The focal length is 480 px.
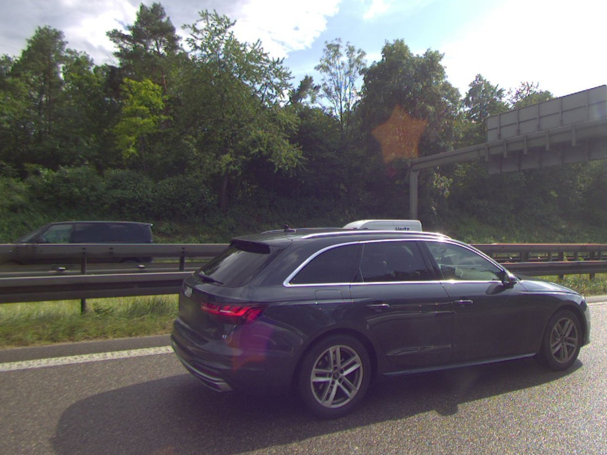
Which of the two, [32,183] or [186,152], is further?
[186,152]

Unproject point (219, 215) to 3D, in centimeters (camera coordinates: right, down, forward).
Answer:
(-590, -80, 3468)

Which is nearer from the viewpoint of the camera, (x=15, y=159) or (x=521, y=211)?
(x=15, y=159)

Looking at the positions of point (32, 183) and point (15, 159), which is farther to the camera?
point (15, 159)

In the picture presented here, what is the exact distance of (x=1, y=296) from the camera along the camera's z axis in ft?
20.6

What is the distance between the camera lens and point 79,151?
37.5 metres

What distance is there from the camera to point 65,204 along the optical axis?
3046 cm

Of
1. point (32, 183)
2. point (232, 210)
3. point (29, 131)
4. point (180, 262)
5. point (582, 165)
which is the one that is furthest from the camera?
point (582, 165)

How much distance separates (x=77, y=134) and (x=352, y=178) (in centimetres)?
2256

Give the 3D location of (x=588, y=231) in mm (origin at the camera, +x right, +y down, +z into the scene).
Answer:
(32171, 434, 51028)

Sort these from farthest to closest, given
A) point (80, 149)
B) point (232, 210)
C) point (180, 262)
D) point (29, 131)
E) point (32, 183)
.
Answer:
1. point (29, 131)
2. point (80, 149)
3. point (232, 210)
4. point (32, 183)
5. point (180, 262)

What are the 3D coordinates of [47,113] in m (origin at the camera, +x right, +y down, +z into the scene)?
(-23.39, -10.06, 46.00)

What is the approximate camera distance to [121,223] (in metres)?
31.0

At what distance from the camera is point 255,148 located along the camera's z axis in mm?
31987

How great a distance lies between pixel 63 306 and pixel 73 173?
86.3ft

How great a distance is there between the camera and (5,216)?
28.2 metres

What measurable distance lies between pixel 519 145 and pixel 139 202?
24.0 metres

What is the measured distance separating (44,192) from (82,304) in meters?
26.3

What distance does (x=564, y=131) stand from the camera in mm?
22968

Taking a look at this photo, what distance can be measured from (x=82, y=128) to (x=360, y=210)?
82.8 feet

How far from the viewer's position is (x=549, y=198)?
5405cm

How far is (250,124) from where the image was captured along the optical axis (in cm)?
3134

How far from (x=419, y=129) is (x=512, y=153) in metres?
13.6
